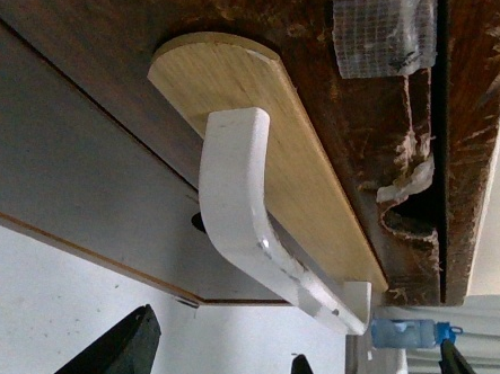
Q1. distance gripper fingertips→the handle located at (259, 233)?
A1. 2.4 centimetres.

